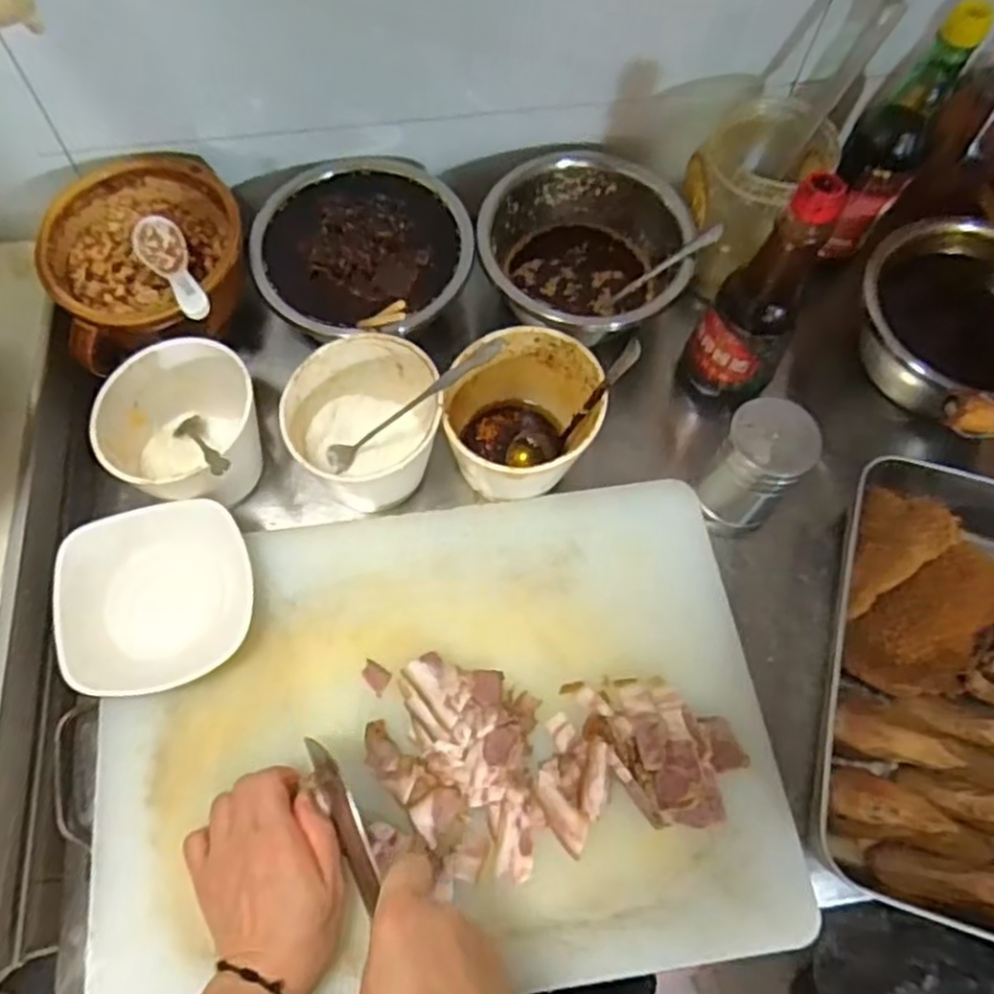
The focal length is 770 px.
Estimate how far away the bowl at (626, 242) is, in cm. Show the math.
Edge pixels: (474, 231), (698, 231)
Real span ≈ 18.7 cm
Span in the image = 698 - 474 = 224 px
Distance = focal length * real span / span in the image = 770 * 18.7 / 224 = 64.3 cm
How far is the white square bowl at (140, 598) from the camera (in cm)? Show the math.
Edge pixels: (51, 598), (254, 598)
Real span ≈ 13.9 cm
Span in the image = 254 - 51 = 203 px
Distance = focal length * real span / span in the image = 770 * 13.9 / 203 = 52.7 cm
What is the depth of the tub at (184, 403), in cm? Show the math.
Edge pixels: (88, 421), (258, 421)
Real span ≈ 12.8 cm
Span in the image = 258 - 88 = 170 px
Distance = focal length * real span / span in the image = 770 * 12.8 / 170 = 58.0 cm
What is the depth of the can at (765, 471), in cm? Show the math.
Edge pixels: (806, 410), (704, 517)
Real span ≈ 10.8 cm
Span in the image = sqrt((806 - 704)^2 + (517 - 410)^2) = 148 px
Distance = focal length * real span / span in the image = 770 * 10.8 / 148 = 56.2 cm
